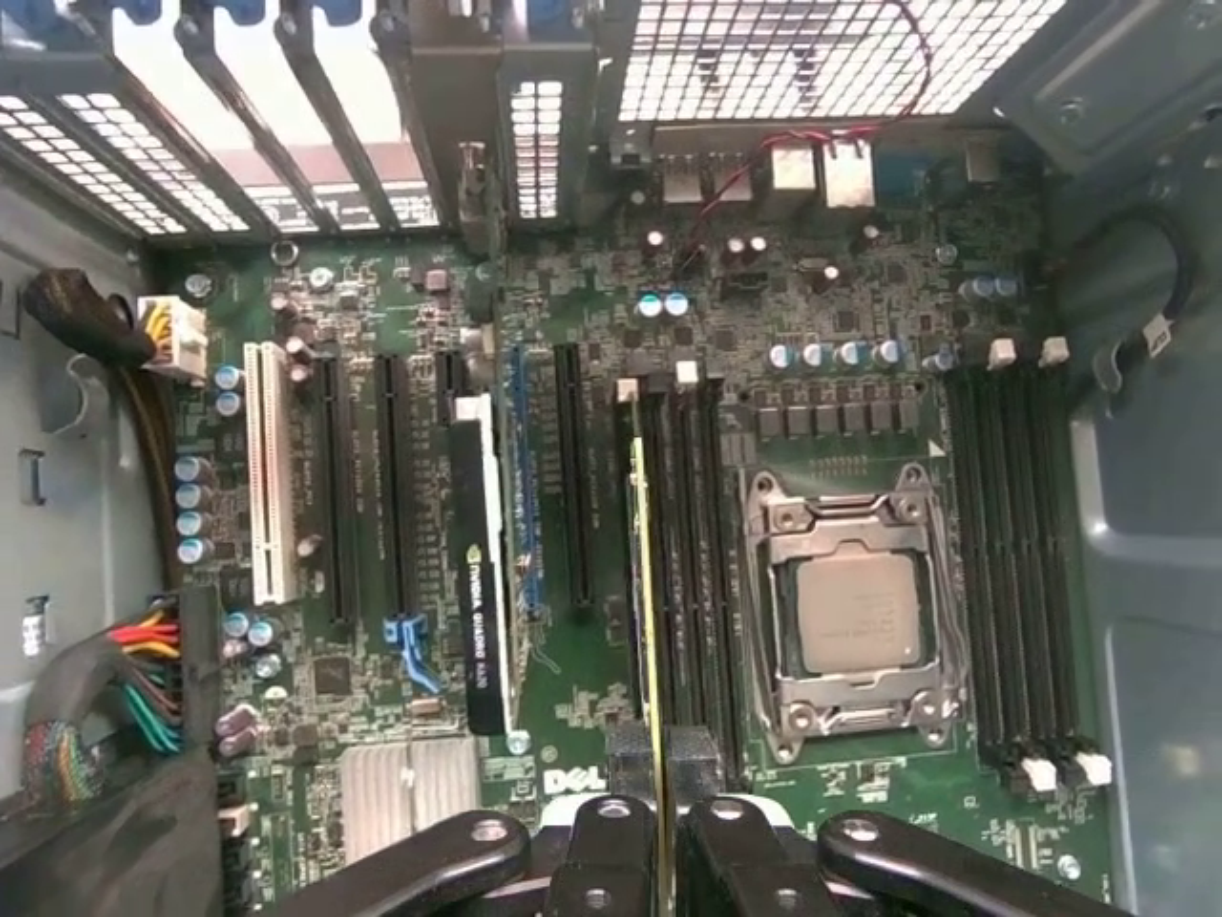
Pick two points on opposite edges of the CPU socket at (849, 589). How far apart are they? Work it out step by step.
Real span ≈ 8.3 cm
Opposite edges: (839, 496), (865, 730)
Apparent span = sqrt((865 - 839)^2 + (730 - 496)^2) = 235 px
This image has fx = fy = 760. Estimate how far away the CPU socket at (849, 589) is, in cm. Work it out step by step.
Distance from the camera = focal length * real span / apparent span = 760 * 8.3 / 235 = 26.8 cm
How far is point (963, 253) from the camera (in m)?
0.285
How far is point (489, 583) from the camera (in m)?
0.194
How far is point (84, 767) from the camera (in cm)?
18.6
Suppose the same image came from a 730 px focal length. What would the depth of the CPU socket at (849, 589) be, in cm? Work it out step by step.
Distance from the camera = focal length * real span / apparent span = 730 * 8.3 / 235 = 25.8 cm
